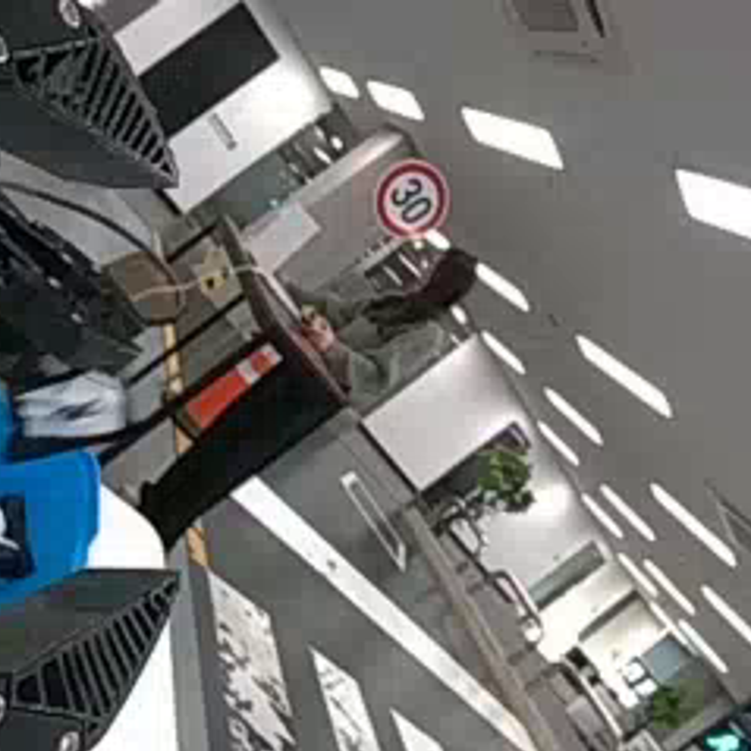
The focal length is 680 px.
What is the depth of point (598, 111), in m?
3.375
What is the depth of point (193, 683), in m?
2.199
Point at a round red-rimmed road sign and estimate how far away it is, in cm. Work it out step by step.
Position in the image: (413, 199)
Opposite edges: (411, 161), (411, 237)
Size in pixels = 237 − 161 = 76 px
True size ≈ 44.4 cm
Depth = focal length × true size / size in pixels = 680 × 44.4 / 76 = 397.3 cm
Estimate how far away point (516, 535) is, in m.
7.969
